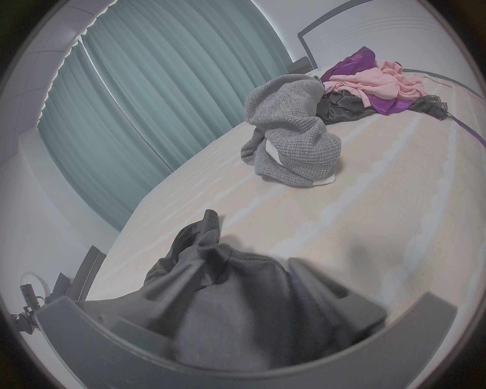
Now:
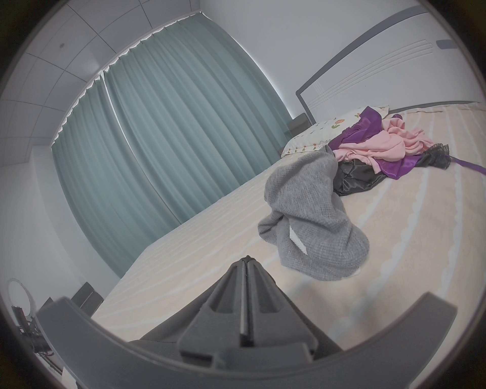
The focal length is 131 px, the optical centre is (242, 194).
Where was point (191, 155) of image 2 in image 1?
[181, 100]
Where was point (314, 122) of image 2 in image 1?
[316, 67]
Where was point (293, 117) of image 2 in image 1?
[294, 60]
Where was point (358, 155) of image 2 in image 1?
[347, 87]
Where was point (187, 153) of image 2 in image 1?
[176, 98]
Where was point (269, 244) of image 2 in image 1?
[249, 165]
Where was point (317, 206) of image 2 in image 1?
[288, 109]
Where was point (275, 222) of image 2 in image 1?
[256, 145]
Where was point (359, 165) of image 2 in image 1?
[348, 96]
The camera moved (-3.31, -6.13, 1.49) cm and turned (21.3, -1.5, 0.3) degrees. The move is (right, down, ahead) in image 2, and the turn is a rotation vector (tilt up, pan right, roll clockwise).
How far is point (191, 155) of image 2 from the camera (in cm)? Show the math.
Same point in image 1: (181, 100)
Lens distortion: too large to triangulate
Estimated depth ≈ 126.1 cm
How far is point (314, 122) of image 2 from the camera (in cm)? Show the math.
Same point in image 1: (316, 67)
Lens distortion: too large to triangulate
Estimated depth ≈ 104.6 cm
